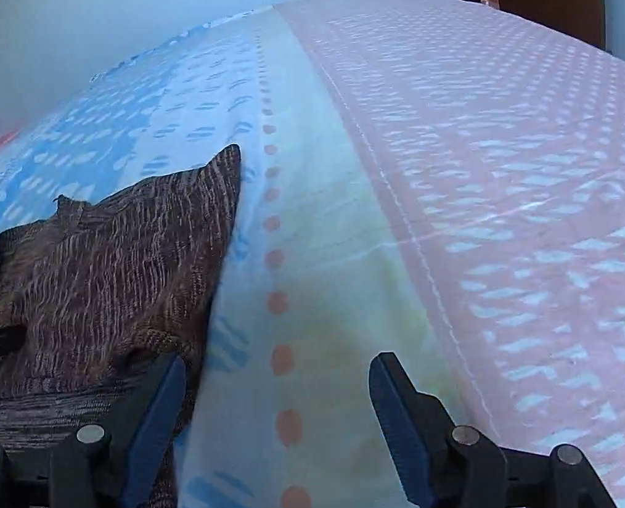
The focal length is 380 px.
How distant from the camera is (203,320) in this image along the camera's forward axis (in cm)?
17.7

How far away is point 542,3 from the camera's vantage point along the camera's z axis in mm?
1587

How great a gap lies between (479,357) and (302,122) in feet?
0.810

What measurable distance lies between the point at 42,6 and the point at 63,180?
203.3 cm

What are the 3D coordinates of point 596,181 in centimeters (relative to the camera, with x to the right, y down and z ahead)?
(17.2, -4.4, 17.8)

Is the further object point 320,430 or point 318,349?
point 318,349

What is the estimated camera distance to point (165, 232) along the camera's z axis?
23.3 cm

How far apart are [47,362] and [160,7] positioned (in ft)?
6.907

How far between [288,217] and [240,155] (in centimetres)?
8.9

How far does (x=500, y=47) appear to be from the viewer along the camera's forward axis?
364mm

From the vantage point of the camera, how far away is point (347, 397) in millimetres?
139

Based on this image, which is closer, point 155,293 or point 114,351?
point 114,351

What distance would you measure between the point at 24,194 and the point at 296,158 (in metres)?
0.450

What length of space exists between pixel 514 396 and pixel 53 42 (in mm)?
2469

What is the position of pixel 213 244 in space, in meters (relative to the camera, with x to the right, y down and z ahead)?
(-0.058, -0.006, 0.218)

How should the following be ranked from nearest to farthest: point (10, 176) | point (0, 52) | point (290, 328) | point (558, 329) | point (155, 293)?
point (558, 329) → point (290, 328) → point (155, 293) → point (10, 176) → point (0, 52)

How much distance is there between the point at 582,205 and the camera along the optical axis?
0.558 ft

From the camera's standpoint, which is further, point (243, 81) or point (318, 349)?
point (243, 81)

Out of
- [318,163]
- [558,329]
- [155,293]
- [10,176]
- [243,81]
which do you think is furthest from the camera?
[10,176]

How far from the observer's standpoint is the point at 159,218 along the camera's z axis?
0.243 meters

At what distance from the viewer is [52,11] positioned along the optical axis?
1434 mm

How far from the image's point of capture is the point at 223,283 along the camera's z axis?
0.641ft

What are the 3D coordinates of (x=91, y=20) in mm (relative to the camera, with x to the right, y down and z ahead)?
(-1189, -1325, 1551)
